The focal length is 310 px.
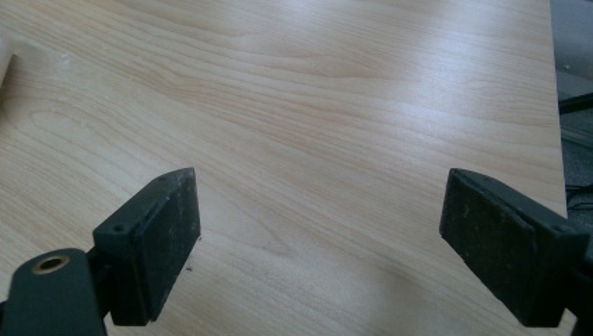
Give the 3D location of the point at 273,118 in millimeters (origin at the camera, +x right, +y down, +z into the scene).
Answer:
(-12, -26, 162)

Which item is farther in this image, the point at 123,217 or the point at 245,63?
the point at 245,63

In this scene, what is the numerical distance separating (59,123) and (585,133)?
1.101 m

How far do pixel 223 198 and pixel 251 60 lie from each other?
4.04 inches

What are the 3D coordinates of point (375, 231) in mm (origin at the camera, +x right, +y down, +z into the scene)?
(32, 26, 123)

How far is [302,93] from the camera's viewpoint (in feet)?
0.574

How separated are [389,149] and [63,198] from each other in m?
0.148

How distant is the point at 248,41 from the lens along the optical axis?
0.680ft

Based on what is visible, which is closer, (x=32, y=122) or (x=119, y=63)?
(x=32, y=122)

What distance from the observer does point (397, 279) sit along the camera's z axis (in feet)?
0.367

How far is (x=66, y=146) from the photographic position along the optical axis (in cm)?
14.4

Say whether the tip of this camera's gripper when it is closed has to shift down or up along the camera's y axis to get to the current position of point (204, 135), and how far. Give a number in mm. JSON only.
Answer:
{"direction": "up", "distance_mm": 23}

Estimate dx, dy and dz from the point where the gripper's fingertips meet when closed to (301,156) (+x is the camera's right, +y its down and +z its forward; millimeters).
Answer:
(-6, -12, 34)

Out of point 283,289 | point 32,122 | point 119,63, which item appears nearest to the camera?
point 283,289

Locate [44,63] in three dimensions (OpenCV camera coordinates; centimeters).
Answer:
(-15.3, -6.3, 18.3)

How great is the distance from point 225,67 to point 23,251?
0.133 m

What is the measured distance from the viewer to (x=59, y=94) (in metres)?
0.167

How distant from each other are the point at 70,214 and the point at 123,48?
0.406 ft

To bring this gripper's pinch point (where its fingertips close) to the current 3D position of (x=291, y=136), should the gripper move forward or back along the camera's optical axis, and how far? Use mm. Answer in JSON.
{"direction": "forward", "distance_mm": 42}

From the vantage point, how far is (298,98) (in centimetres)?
17.2

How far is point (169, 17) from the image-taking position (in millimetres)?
224

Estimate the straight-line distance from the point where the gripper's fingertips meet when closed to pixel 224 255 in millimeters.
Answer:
45

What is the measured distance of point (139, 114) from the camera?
160mm

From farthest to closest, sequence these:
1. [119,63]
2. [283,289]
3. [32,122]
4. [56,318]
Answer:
1. [119,63]
2. [32,122]
3. [283,289]
4. [56,318]

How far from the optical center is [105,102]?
164mm

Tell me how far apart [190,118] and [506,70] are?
20.0cm

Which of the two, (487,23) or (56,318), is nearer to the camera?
(56,318)
